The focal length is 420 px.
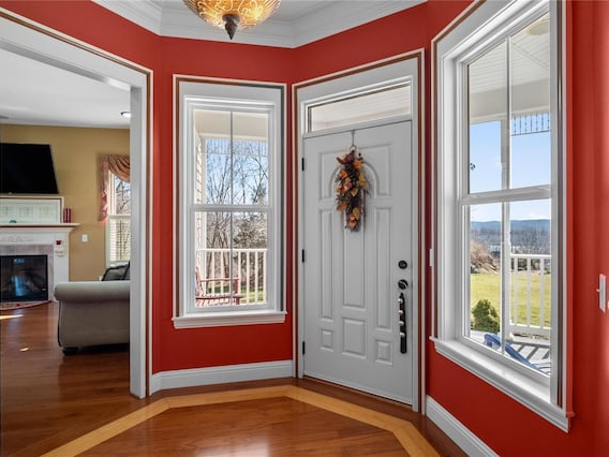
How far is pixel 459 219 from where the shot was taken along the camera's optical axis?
267 centimetres

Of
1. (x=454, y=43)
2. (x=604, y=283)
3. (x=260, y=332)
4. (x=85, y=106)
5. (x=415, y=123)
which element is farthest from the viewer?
(x=85, y=106)

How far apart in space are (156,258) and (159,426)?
4.10ft

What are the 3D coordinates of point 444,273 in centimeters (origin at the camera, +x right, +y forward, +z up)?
(91, 273, -29)

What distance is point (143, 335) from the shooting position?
3291 mm

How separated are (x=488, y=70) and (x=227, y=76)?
2.09 metres

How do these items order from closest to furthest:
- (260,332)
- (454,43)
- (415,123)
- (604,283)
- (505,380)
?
(604,283) → (505,380) → (454,43) → (415,123) → (260,332)

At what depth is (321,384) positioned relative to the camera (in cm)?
352

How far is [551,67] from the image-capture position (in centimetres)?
174

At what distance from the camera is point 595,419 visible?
1522 mm

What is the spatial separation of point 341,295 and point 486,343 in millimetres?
1267

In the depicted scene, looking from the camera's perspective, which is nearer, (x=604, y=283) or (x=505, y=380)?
(x=604, y=283)

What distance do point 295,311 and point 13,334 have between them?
3.88 m

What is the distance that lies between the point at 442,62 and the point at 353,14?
0.98 meters

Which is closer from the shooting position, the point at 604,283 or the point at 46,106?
the point at 604,283

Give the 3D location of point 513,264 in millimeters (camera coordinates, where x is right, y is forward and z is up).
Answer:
(1101, 2225, -190)

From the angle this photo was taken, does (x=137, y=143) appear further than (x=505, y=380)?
Yes

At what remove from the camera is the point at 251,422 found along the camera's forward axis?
2.86 metres

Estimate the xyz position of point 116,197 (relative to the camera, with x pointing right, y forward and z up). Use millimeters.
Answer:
(-3404, 7531, 553)

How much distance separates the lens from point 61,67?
278 centimetres

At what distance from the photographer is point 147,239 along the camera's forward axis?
3285 mm

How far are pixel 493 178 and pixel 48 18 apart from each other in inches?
112

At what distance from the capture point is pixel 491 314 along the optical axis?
2412mm
